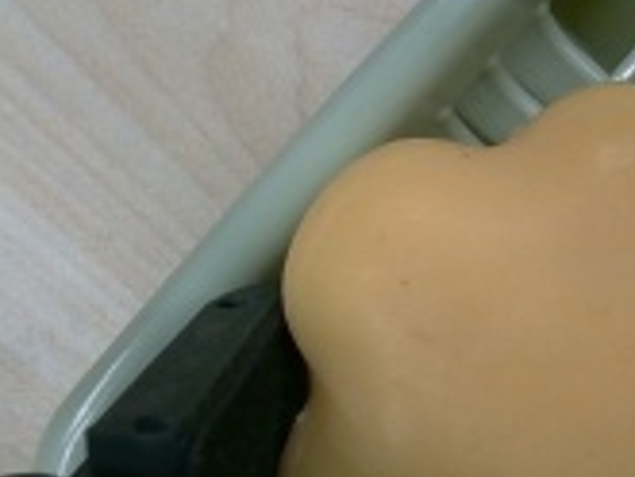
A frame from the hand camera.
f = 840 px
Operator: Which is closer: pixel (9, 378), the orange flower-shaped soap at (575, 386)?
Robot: the orange flower-shaped soap at (575, 386)
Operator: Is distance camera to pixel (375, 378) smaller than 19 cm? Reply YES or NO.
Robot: YES
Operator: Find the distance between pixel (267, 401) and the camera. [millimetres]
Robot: 82 mm
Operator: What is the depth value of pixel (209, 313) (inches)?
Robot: 3.6 in
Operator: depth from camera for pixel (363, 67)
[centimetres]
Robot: 10.9 cm
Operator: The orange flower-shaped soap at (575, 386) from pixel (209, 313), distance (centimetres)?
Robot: 3.9 cm
